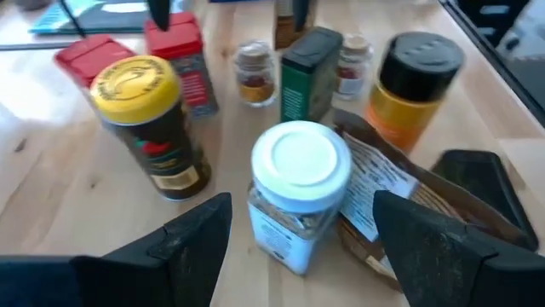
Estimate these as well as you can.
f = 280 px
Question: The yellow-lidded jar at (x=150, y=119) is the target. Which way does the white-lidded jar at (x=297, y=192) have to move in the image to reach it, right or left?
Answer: Left

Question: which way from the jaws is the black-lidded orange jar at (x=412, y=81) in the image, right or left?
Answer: Right

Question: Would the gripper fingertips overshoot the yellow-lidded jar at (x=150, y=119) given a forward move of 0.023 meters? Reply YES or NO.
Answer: NO

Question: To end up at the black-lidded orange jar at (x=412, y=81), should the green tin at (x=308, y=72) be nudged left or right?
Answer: Right

